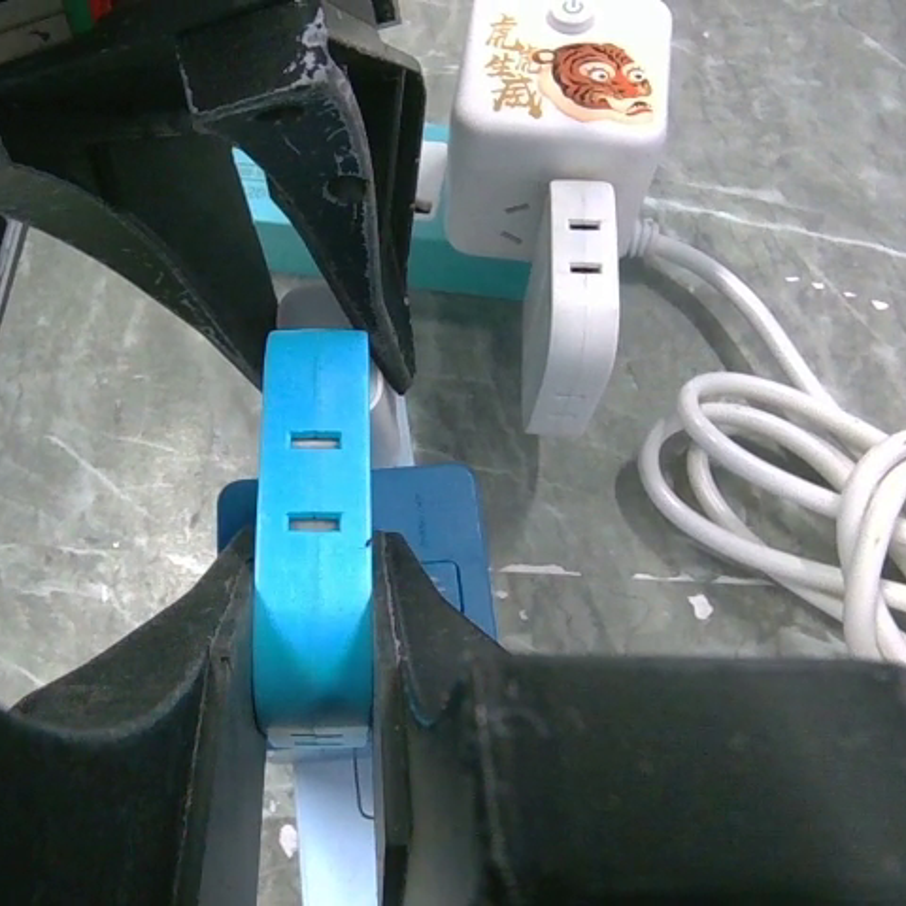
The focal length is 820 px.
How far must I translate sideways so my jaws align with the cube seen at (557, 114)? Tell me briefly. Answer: Something like 2.2in right.
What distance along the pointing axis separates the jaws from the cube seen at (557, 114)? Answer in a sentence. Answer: It's 4.8in.
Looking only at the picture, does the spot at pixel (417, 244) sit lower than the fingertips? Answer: No.
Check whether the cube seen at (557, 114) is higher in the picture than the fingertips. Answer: Yes.
